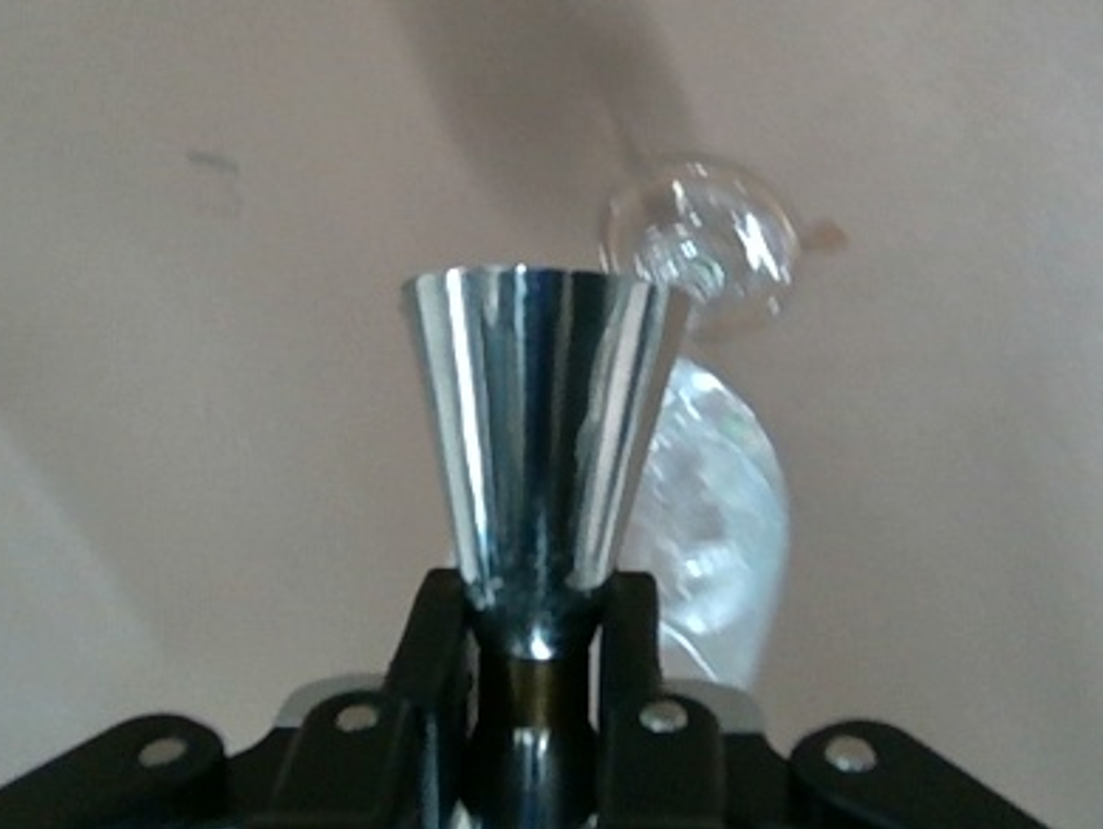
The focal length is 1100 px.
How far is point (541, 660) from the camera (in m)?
0.142
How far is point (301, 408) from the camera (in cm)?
45.9
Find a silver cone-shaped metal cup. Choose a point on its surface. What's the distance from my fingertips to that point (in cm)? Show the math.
Where the fingertips would meet: at (537, 678), depth ≈ 16.4 cm
Silver cone-shaped metal cup: at (544, 363), depth ≈ 14.4 cm
Forward = object depth - fingertip depth = 14.4 - 16.4 = -2.0 cm
Right of the fingertips ≈ 0.2 cm
Down from the fingertips ≈ -4.9 cm
Total distance = √(forward² + right² + down²) = √((-2.0)² + 0.2² + (-4.9)²) = 5.3 cm
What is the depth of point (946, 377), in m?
0.390
